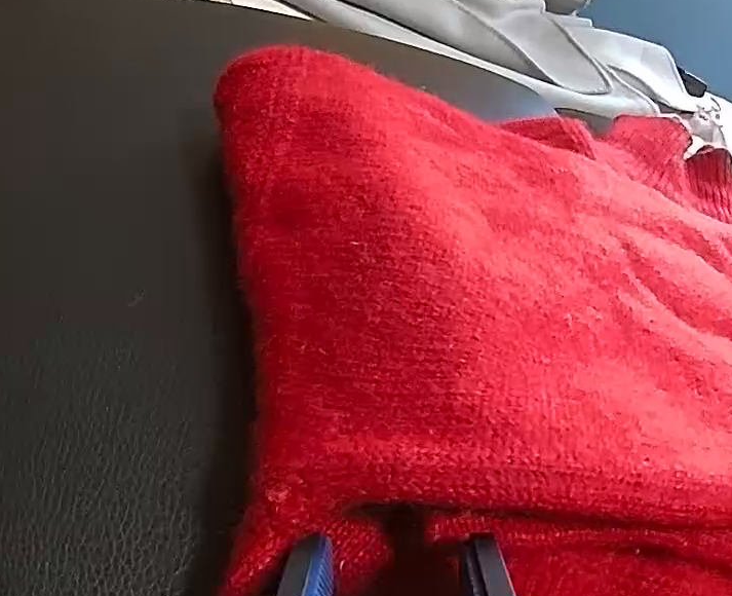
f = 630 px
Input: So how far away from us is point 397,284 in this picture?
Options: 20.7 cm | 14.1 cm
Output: 14.1 cm
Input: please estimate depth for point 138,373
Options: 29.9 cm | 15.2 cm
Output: 15.2 cm
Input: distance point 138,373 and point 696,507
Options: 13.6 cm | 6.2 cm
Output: 13.6 cm
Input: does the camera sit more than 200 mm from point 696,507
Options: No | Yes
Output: No
